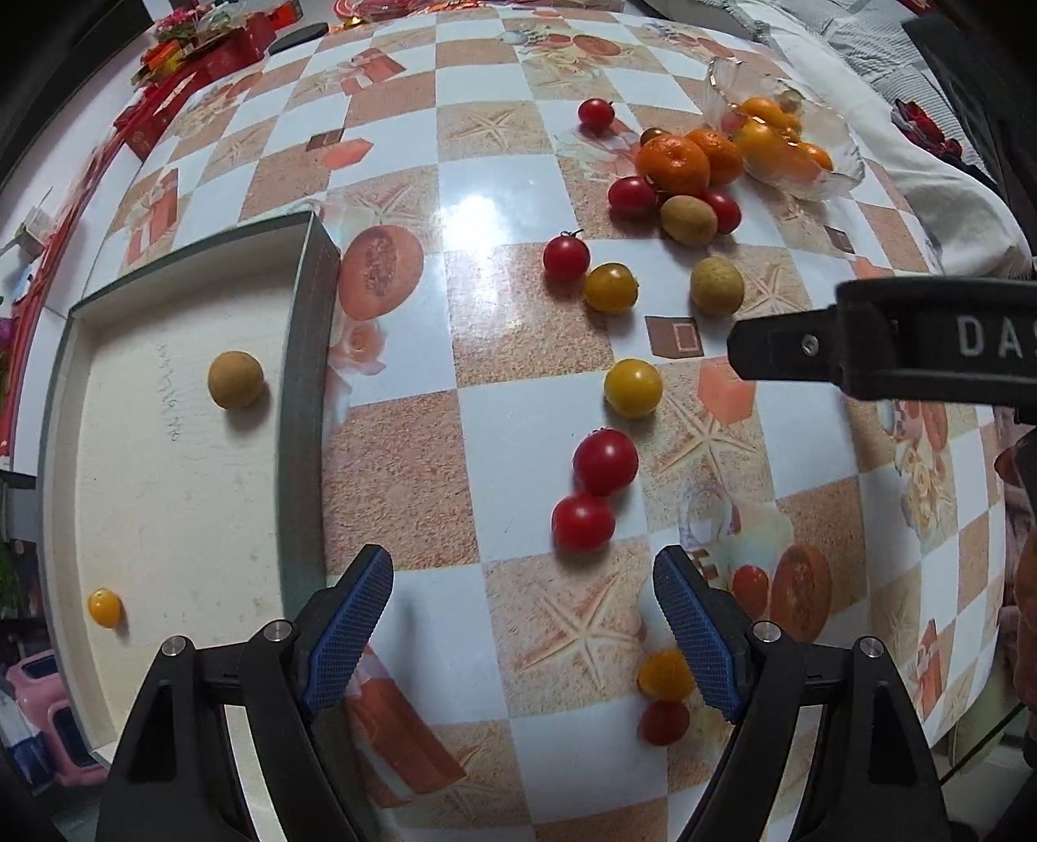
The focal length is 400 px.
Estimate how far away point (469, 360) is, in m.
0.152
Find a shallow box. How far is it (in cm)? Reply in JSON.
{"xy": [311, 362], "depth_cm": 13.5}
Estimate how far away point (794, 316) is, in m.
0.082
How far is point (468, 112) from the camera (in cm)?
18.2
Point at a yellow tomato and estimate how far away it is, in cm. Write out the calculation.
Pixel: (632, 386)
Endpoints: (623, 417), (642, 360)
Size in the image = √((642 - 623)² + (417 - 360)²) = 60 px
Real size ≈ 2.2 cm
Depth = focal length × real size / size in the image = 400 × 2.2 / 60 = 14.7 cm
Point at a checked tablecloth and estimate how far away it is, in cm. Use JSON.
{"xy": [492, 414], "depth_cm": 14.9}
